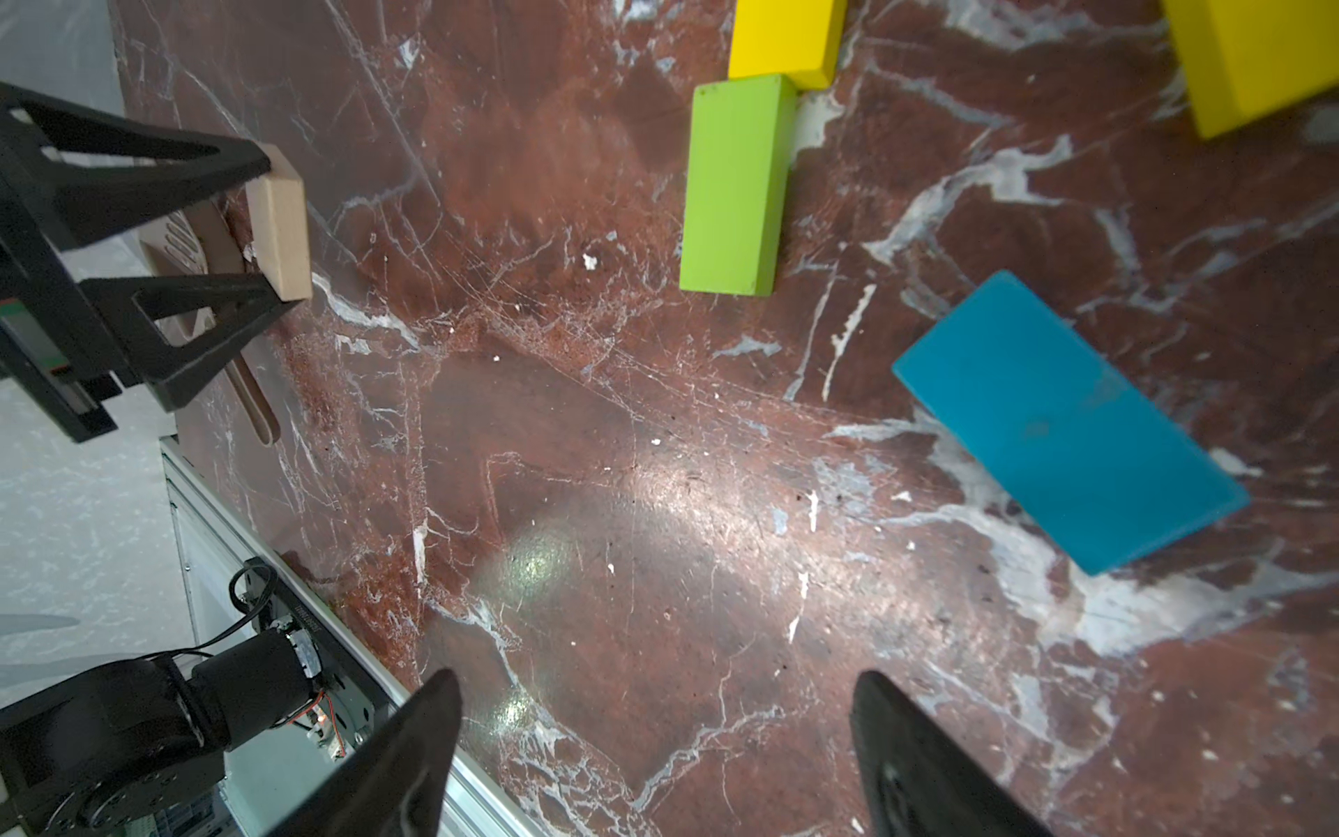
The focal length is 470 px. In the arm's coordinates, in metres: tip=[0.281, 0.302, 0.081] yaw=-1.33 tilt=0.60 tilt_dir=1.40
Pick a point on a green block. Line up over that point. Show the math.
Green block: pixel (741, 111)
Spot straight below the gripper: (774, 538)
Error right in the image ≈ -0.013 m
Error up in the image ≈ 0.116 m
Image right, in the arm's axes = (cos(yaw), sin(yaw)) = (cos(-1.33), sin(-1.33)) = (0.238, -0.971)
Image up, in the arm's axes = (-sin(yaw), cos(yaw)) = (0.971, 0.238)
Move = error right * image right + error up * image up = -0.013 * (0.238, -0.971) + 0.116 * (0.971, 0.238) = (0.110, 0.040) m
New position = tip + move = (0.281, 0.302) + (0.110, 0.040) = (0.391, 0.342) m
Distance to move = sqrt(0.110^2 + 0.040^2) = 0.117 m
Lined up before moving (within 0.02 m)? 0.117 >= 0.02, so no
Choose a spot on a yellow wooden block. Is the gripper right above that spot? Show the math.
Yellow wooden block: pixel (788, 33)
Spot straight below the gripper: (774, 538)
Error right in the image ≈ -0.001 m
Error up in the image ≈ 0.130 m
Image right, in the arm's axes = (cos(yaw), sin(yaw)) = (cos(-1.33), sin(-1.33)) = (0.238, -0.971)
Image up, in the arm's axes = (-sin(yaw), cos(yaw)) = (0.971, 0.238)
Move = error right * image right + error up * image up = -0.001 * (0.238, -0.971) + 0.130 * (0.971, 0.238) = (0.126, 0.032) m
New position = tip + move = (0.281, 0.302) + (0.126, 0.032) = (0.407, 0.334) m
Distance to move = sqrt(0.126^2 + 0.032^2) = 0.130 m
Lined up (within 0.02 m)? 0.130 >= 0.02, so no
